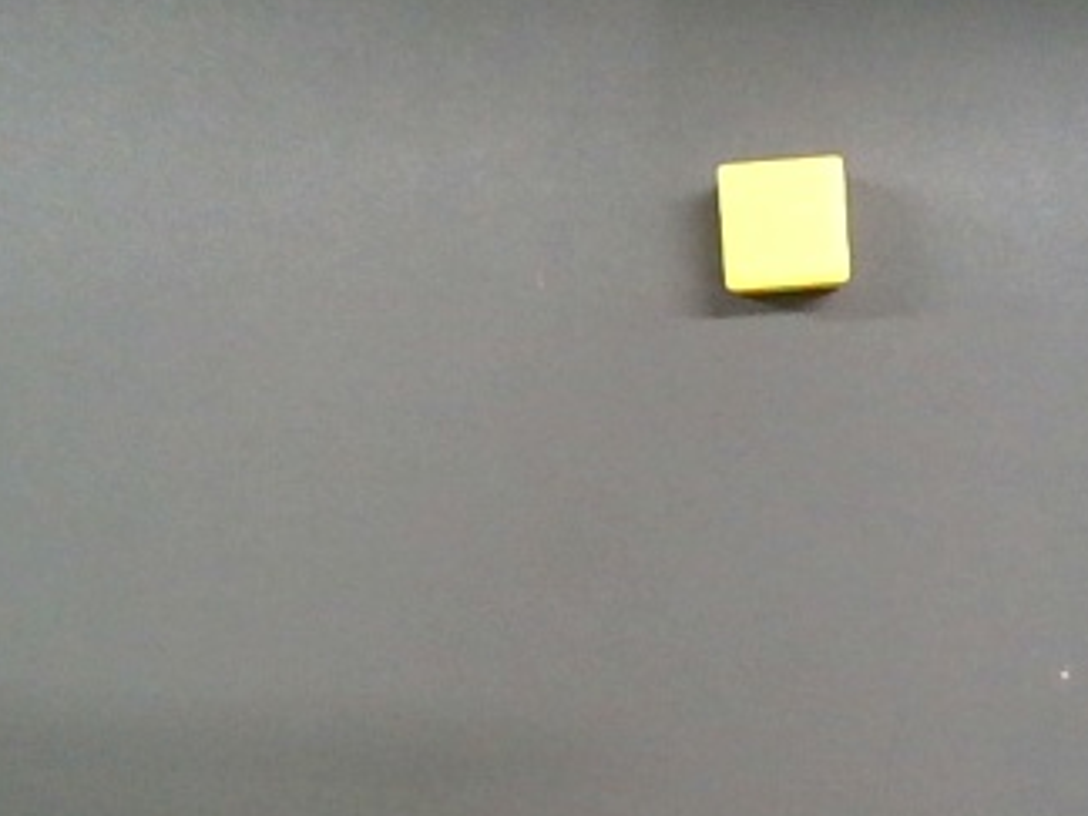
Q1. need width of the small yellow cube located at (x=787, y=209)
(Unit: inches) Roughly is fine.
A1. Somewhere near 2 inches.

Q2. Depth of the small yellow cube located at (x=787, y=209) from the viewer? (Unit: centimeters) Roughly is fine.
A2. Its depth is about 52 centimeters.

